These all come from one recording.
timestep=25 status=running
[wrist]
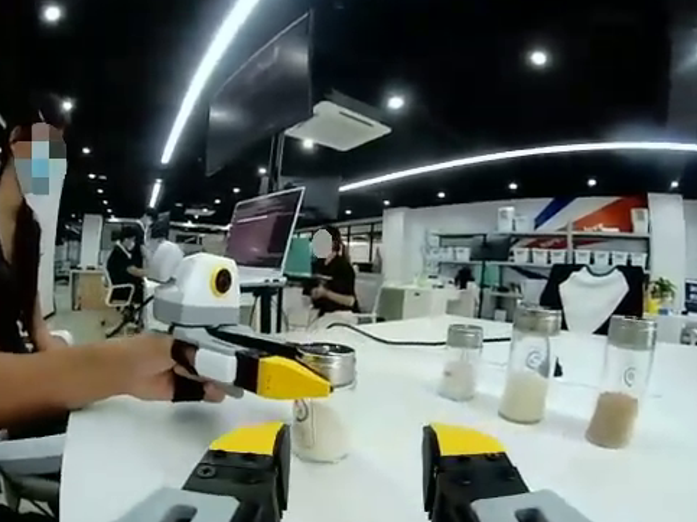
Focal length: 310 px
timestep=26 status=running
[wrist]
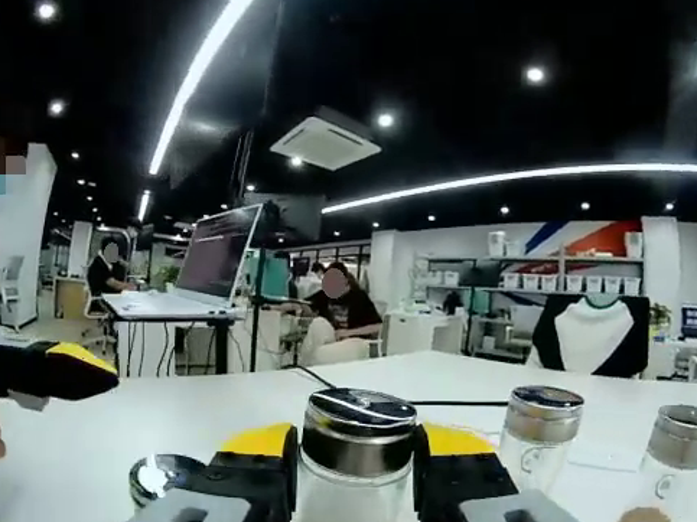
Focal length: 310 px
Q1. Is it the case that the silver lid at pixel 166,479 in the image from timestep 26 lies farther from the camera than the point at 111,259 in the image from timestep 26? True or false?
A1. False

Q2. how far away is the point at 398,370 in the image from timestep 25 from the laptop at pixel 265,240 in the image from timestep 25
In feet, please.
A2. About 1.7 ft

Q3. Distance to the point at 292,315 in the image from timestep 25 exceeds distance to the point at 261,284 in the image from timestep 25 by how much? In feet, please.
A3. About 5.2 ft

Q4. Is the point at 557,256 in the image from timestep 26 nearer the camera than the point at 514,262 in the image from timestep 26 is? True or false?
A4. True

